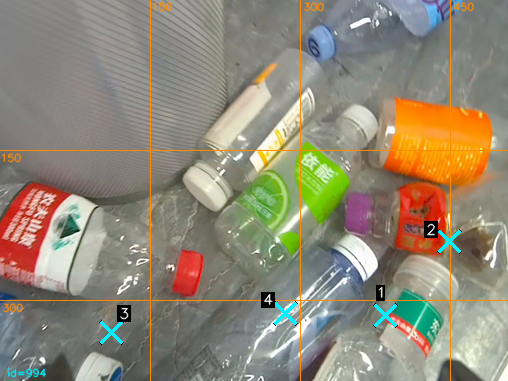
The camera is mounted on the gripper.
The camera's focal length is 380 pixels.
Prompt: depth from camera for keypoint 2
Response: Looks like 29.4 centimetres.

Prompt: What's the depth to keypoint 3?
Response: Estimated at 29.8 centimetres.

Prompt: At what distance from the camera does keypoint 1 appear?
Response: Its depth is about 27.4 centimetres.

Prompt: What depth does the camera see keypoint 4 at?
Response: Somewhere near 26.0 centimetres.

